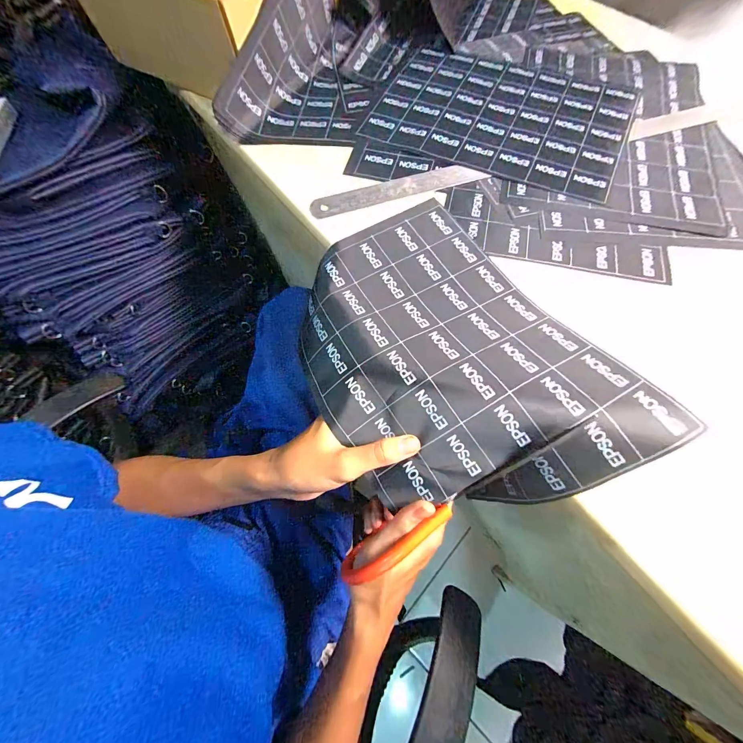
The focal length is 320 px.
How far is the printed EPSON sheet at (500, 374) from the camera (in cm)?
25.5
